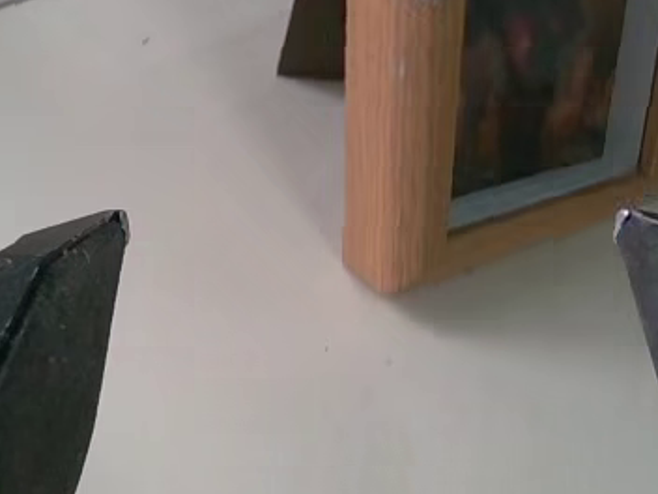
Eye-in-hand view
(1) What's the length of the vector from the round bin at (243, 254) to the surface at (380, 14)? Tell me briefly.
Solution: I can't find the round bin in this picture.
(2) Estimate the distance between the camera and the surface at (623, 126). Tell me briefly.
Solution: Somewhere near 23.5 cm.
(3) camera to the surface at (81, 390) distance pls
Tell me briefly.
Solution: Its depth is about 8.5 cm.
